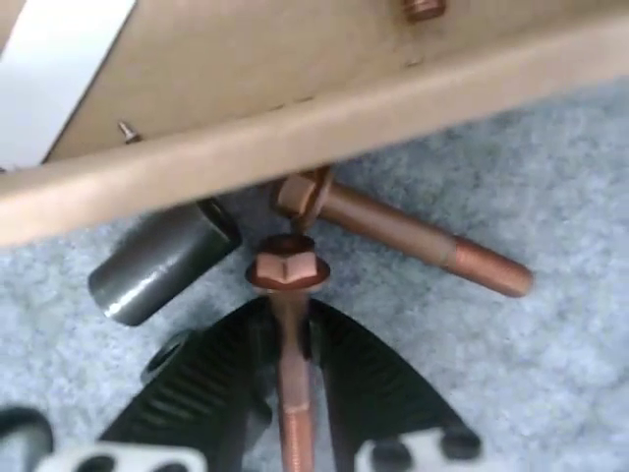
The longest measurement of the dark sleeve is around 3.7 cm.
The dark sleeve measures 1.8 cm across.
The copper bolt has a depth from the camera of 11.5 cm.
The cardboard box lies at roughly 4.5 cm from the camera.
